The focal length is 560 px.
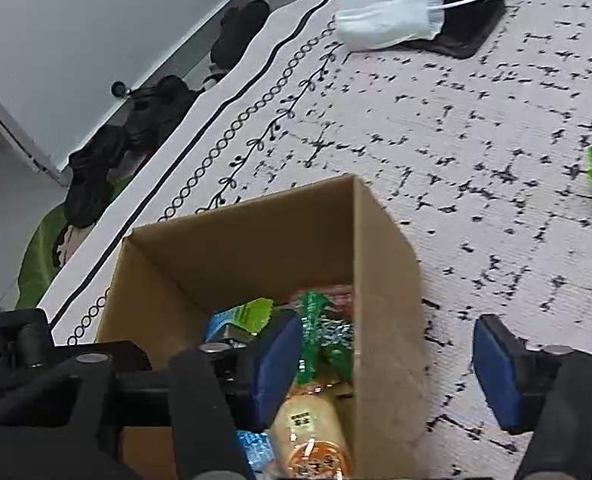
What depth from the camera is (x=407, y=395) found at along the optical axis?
250mm

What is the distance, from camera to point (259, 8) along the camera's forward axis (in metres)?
1.55

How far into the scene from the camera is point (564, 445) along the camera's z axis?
0.206ft

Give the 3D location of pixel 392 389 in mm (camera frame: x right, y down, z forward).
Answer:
(40, 65, 233)

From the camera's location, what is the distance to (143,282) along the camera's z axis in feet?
1.11

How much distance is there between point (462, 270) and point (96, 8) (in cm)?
131.7

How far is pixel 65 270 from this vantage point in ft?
1.62

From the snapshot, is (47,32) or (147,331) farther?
(47,32)

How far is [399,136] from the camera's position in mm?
413

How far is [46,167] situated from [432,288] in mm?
1399

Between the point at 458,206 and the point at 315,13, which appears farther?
the point at 315,13

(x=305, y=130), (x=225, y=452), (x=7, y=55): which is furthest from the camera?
(x=7, y=55)

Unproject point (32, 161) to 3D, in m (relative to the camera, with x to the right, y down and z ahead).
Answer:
(-0.810, -0.218, 1.574)

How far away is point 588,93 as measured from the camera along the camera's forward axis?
350 mm

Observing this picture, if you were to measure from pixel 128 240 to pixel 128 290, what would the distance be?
1.24 inches

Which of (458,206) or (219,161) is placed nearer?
(458,206)

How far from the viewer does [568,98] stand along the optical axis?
1.162 ft

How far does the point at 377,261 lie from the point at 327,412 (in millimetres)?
85

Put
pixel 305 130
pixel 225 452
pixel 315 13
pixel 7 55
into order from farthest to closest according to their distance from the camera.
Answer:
pixel 7 55
pixel 315 13
pixel 305 130
pixel 225 452

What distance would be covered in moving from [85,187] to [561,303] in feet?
3.98

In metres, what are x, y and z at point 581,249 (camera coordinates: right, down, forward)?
(0.164, 0.008, 0.297)

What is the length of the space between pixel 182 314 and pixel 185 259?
0.135 ft

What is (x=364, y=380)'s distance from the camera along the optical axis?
20.9 cm
